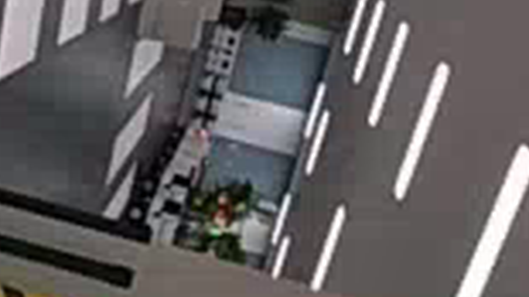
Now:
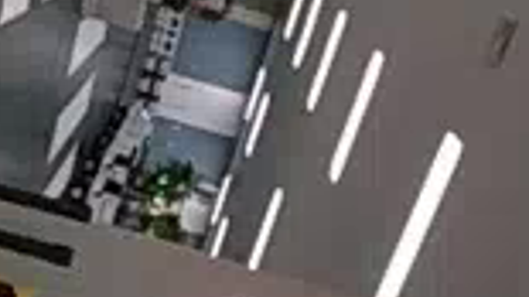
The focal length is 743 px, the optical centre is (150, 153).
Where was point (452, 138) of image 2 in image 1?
[525, 151]
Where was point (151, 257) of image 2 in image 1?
[212, 278]
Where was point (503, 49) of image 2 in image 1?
out of view
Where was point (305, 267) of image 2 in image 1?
[371, 288]
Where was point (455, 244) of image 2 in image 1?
out of view
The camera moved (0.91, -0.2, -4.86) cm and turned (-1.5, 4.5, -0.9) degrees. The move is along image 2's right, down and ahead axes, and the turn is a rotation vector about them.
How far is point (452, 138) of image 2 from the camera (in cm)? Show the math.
In image 1: (525, 151)
Lens distortion: small
Without the rotation = (525, 151) rotated by (1.5, -4.5, 0.9) degrees = (455, 137)
Disparity in x = 455 - 452 = 3 px, too small to triangulate
Depth by eye ≈ 428.4 cm
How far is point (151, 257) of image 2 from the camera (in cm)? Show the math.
In image 1: (212, 278)
Lens distortion: small
Without the rotation = (212, 278) rotated by (1.5, -4.5, 0.9) degrees = (152, 258)
Disparity in x = 152 - 151 = 1 px, too small to triangulate
Depth by eye ≈ 319.0 cm
